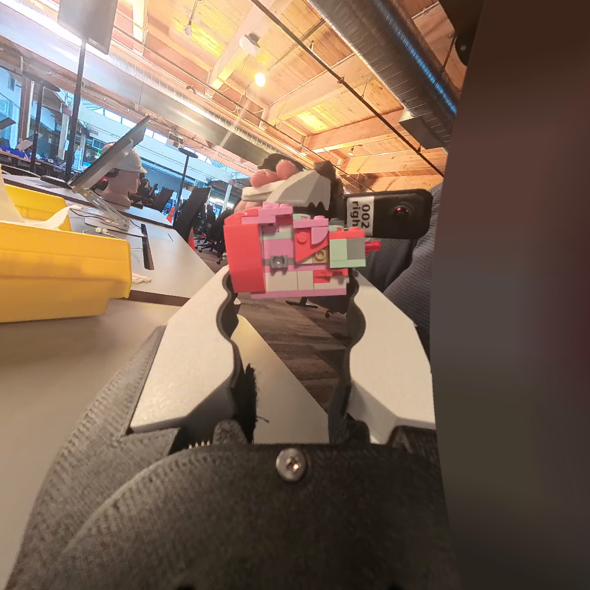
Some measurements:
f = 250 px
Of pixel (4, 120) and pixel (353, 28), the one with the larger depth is pixel (4, 120).
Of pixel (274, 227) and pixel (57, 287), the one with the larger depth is pixel (57, 287).
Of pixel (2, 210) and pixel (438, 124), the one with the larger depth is pixel (438, 124).
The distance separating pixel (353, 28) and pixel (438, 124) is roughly one hundred forty-seven centimetres.
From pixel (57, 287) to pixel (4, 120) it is five hundred fifty-six centimetres.
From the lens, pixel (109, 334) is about twenty-eight centimetres away.
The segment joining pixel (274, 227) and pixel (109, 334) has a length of twenty-eight centimetres.
